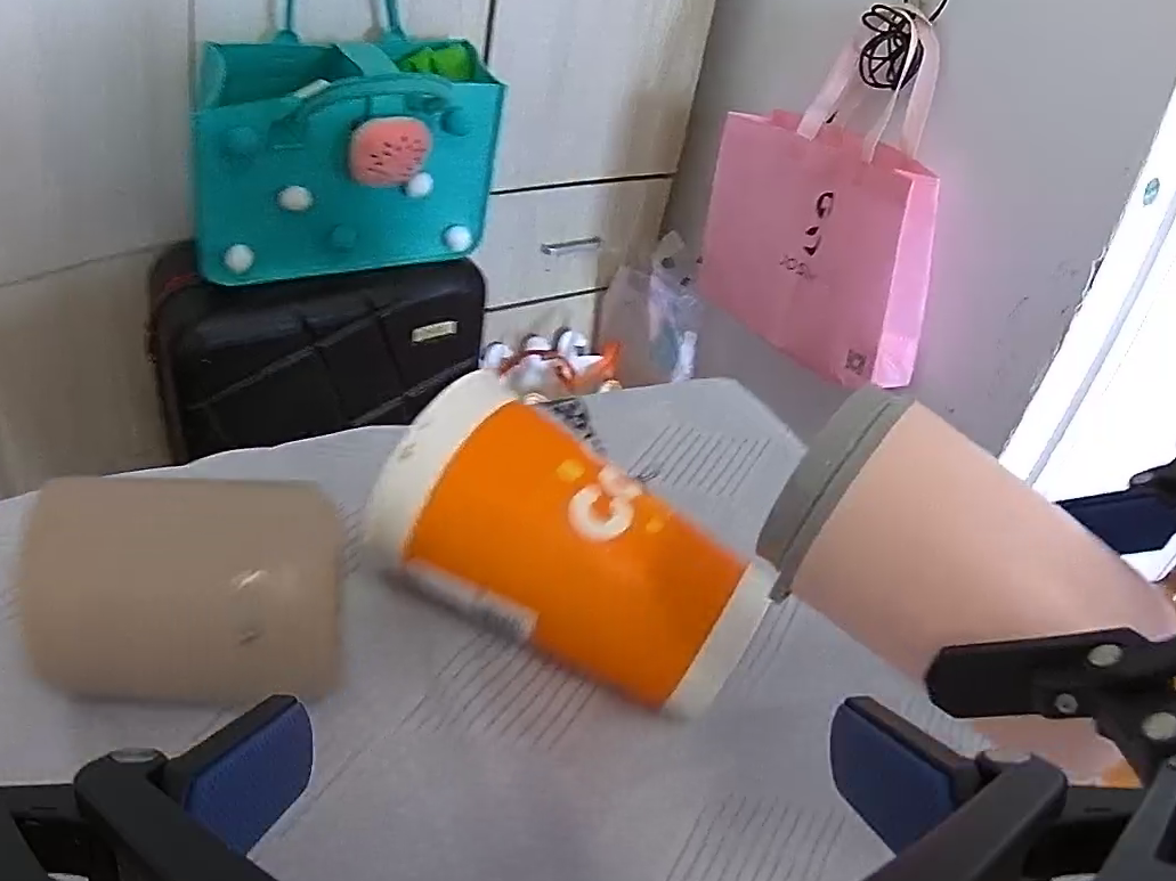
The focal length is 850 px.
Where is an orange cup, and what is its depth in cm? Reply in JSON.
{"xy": [494, 510], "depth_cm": 28.8}
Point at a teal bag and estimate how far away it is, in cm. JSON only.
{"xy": [329, 155], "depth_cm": 70.0}
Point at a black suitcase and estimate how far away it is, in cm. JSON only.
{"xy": [284, 360], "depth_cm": 80.1}
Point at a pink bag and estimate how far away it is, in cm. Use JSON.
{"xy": [817, 252], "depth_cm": 91.6}
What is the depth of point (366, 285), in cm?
82.0
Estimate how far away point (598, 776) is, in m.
0.29
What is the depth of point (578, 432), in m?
0.43
